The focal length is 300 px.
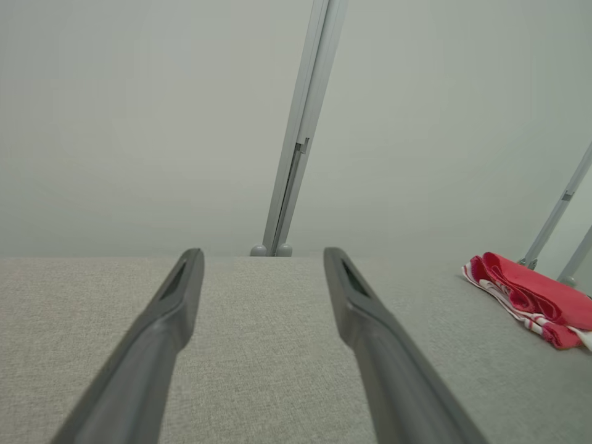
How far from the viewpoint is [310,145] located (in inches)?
27.28

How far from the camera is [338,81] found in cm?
65.6

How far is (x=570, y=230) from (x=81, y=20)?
1.512 metres

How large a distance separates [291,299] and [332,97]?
1.625ft

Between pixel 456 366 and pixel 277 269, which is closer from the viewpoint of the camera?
pixel 456 366

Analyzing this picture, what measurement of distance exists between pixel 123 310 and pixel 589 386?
0.457 metres

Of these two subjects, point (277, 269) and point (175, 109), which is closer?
point (277, 269)

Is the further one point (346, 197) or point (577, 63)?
point (577, 63)

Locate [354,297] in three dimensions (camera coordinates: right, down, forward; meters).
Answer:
(0.016, 0.021, 0.084)

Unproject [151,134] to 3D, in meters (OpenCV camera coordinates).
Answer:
(-0.265, -0.163, 0.544)

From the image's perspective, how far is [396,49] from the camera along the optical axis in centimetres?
67.4

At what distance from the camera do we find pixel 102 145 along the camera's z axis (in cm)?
51.8

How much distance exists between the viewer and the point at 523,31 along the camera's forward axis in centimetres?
77.4

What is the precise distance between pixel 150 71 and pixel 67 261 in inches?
14.09

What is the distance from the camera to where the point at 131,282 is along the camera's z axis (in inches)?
11.76

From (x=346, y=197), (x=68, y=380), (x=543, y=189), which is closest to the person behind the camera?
(x=68, y=380)

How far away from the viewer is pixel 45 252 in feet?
1.784

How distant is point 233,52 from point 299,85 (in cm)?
14.5

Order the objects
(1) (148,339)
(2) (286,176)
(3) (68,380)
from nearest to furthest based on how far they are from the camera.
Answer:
1. (1) (148,339)
2. (3) (68,380)
3. (2) (286,176)

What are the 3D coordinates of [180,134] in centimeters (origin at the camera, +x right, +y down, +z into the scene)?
(-21.8, -16.6, 56.5)

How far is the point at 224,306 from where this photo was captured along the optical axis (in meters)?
0.288

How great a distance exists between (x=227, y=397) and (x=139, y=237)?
50.6 cm

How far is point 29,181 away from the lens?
19.41 inches
